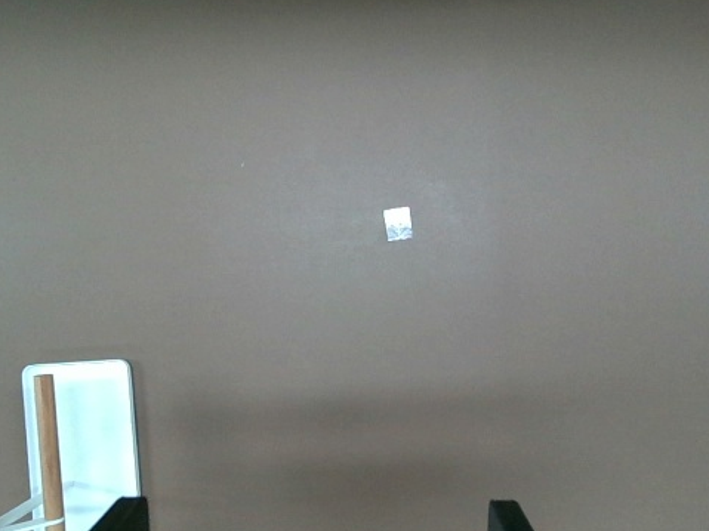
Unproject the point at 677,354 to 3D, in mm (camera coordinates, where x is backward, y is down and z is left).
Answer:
(-546, 86, -312)

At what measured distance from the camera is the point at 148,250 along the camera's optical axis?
0.56 meters

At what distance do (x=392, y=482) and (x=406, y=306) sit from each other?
0.565 ft

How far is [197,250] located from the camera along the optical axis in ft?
1.85

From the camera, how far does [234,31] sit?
0.57 m

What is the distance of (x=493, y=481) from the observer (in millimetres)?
545

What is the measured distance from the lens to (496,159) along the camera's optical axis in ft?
1.83

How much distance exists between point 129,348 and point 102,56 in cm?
28.9

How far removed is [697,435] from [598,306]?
0.16m

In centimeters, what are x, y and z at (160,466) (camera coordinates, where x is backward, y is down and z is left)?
(-55.5, 19.9, 19.1)

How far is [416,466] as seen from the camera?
0.55m

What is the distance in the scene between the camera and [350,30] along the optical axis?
568 millimetres

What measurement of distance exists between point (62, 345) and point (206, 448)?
0.18m

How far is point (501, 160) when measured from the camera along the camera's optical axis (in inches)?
21.97

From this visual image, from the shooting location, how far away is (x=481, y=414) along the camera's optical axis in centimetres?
54.8

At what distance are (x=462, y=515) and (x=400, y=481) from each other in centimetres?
6.9

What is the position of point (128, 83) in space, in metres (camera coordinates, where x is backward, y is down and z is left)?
(-0.572, -0.179, 0.223)

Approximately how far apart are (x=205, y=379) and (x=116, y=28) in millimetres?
356
